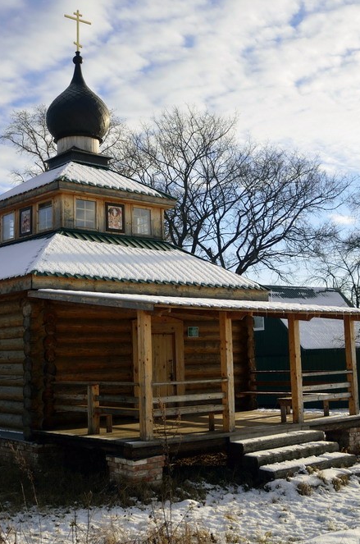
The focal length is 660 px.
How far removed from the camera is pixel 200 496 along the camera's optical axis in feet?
36.2

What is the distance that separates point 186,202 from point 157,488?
27.7 m

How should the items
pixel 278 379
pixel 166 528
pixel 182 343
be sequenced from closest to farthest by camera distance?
pixel 166 528
pixel 182 343
pixel 278 379

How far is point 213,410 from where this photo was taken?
1276 cm

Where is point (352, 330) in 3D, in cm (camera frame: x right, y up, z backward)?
(419, -141, -1647)

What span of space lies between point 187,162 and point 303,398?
981 inches

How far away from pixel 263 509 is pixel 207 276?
7.51 m

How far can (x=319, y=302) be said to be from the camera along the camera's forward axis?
35.0 meters

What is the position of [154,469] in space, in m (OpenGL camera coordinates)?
(-0.43, -3.31, -11.25)

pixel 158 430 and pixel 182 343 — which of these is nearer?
pixel 158 430

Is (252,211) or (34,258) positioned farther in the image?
(252,211)

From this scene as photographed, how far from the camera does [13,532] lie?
27.7ft

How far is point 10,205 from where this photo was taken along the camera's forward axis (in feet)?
60.5

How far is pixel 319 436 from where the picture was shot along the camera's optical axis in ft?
46.8

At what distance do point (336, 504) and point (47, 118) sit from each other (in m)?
14.6

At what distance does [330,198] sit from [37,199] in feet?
81.5

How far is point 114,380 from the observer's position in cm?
1495

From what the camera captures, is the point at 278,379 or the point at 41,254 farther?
the point at 278,379

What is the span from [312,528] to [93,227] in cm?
1026

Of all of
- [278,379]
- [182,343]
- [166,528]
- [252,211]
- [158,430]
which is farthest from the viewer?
[252,211]

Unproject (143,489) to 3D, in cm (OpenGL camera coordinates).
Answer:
(-59, -352, -1092)

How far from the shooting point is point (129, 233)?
60.3ft

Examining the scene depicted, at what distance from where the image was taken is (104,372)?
48.6ft
